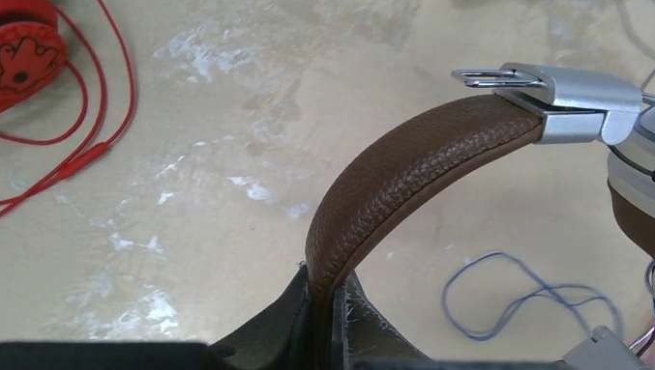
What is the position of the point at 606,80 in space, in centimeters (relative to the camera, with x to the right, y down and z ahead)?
(7.1, -2.7, 10.2)

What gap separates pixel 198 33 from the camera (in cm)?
35.1

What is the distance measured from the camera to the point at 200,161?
346 mm

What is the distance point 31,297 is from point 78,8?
228 millimetres

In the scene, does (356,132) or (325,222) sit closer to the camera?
(325,222)

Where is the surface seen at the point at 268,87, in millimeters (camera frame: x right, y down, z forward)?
(-49, -81, 354)

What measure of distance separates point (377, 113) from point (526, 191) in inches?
6.13

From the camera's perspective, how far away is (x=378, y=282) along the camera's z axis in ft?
1.162

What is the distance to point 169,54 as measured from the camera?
13.69 inches

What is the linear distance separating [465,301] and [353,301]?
0.293m

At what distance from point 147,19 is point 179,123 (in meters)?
0.087

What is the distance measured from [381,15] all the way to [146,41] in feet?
0.643

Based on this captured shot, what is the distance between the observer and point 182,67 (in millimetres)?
348

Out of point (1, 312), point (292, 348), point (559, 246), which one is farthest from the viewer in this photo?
point (559, 246)

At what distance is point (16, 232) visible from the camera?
330 mm

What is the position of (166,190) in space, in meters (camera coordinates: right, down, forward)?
(-0.128, 0.005, 0.342)

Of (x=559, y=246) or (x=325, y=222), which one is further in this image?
(x=559, y=246)

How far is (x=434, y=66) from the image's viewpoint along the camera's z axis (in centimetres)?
36.9

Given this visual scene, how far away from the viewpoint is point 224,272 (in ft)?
1.126

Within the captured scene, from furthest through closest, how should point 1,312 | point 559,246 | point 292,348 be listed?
point 559,246
point 1,312
point 292,348

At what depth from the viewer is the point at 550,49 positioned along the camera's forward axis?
38.1 centimetres

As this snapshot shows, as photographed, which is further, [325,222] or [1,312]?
[1,312]

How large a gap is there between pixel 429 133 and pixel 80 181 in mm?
317
